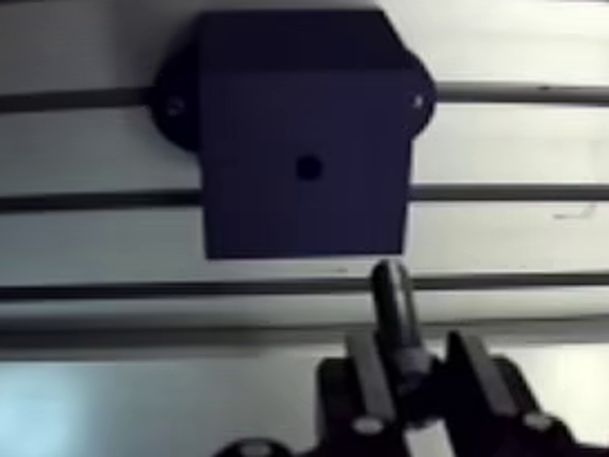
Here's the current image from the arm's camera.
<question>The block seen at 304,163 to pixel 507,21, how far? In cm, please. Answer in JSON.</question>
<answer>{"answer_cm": 12}</answer>
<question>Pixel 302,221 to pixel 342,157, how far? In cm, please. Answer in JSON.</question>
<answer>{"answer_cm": 3}</answer>
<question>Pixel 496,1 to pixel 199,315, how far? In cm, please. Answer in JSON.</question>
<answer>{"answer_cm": 20}</answer>
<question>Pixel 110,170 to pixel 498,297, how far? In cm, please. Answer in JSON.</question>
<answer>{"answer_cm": 20}</answer>
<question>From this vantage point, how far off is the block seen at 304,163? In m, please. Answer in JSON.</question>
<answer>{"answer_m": 0.30}</answer>
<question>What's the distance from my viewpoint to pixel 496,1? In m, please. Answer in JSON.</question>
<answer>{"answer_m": 0.34}</answer>
